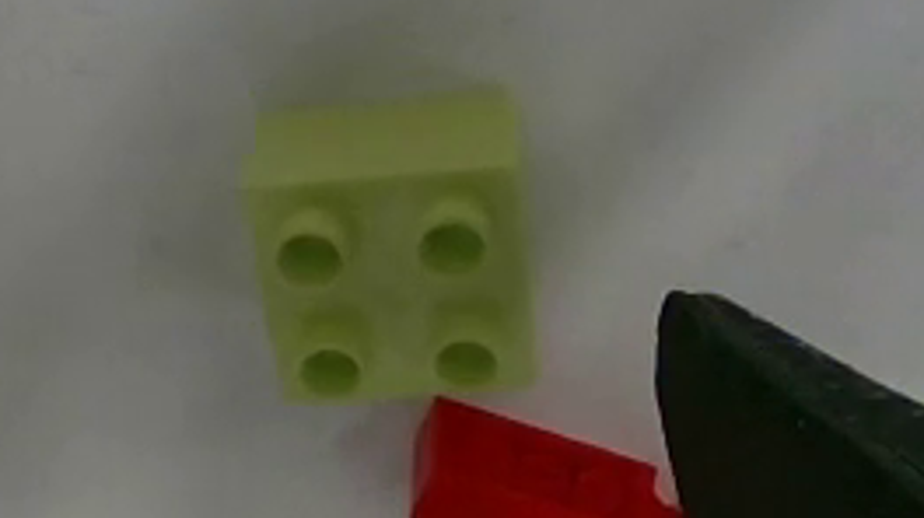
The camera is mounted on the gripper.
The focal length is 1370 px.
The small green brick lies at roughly 153 mm from the camera.
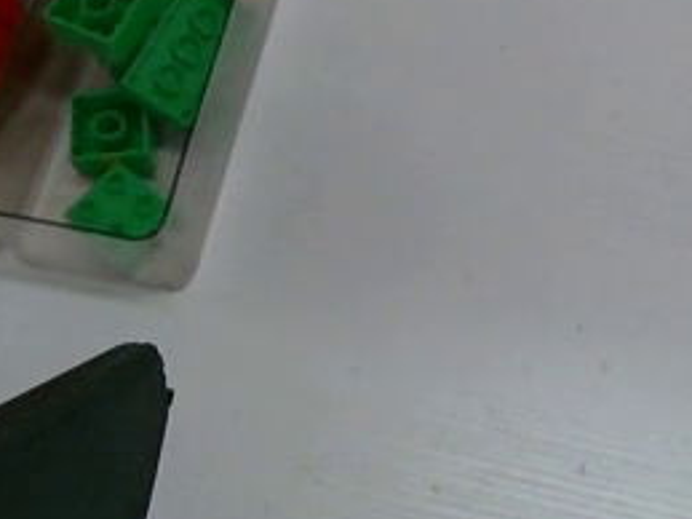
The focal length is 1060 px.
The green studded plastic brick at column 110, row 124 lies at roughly 445 mm from the camera.
